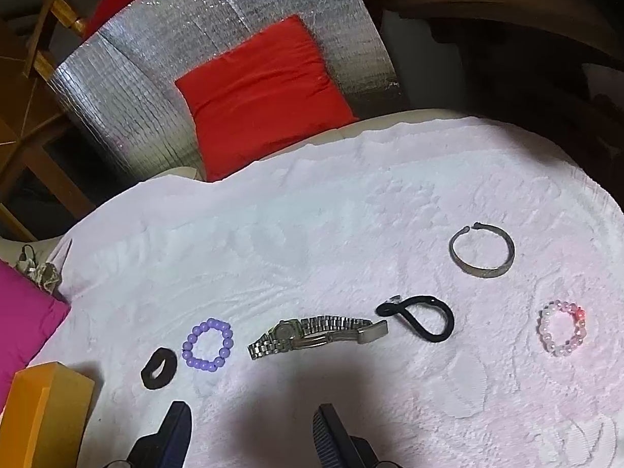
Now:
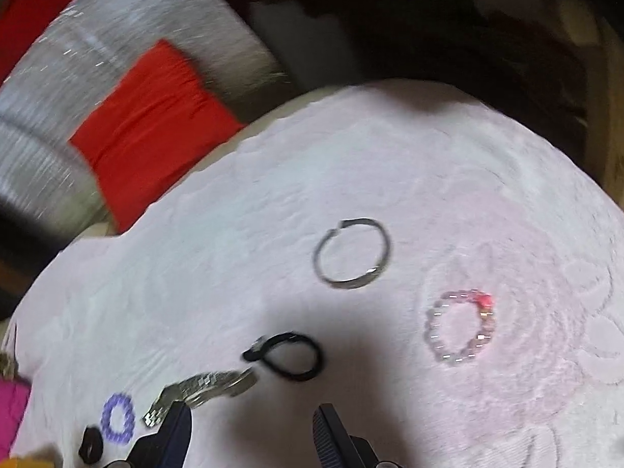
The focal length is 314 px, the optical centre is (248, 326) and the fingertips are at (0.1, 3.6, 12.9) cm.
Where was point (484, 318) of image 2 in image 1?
[578, 327]
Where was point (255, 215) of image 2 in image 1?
[386, 196]
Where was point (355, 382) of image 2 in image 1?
[481, 350]
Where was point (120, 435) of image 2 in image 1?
[208, 361]
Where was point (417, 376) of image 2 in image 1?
[530, 357]
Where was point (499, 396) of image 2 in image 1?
[583, 387]
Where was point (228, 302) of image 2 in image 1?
[359, 261]
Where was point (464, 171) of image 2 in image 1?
[569, 218]
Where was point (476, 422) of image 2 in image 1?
[567, 403]
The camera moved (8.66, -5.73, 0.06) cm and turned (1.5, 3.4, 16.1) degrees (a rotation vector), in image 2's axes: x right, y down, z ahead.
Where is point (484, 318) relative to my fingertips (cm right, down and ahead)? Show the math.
Same point in image 1: (578, 327)
Lens distortion: too large to triangulate
Estimated depth ≈ 14.7 cm
Right of the camera ≈ 14.0 cm
Down from the camera ≈ -0.5 cm
Offset = (right, down, depth) - fingertips = (14.0, -0.5, 14.7) - (0.1, 3.6, 12.9) = (13.9, -4.1, 1.8) cm
Would closing now pinch that exact spot? no
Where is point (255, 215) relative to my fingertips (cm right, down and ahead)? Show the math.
Same point in image 1: (386, 196)
Lens distortion: too large to triangulate
Estimated depth ≈ 32.3 cm
Right of the camera ≈ 0.8 cm
Down from the camera ≈ -12.0 cm
Offset = (right, down, depth) - fingertips = (0.8, -12.0, 32.3) - (0.1, 3.6, 12.9) = (0.7, -15.6, 19.4) cm
Would closing now pinch that exact spot? no
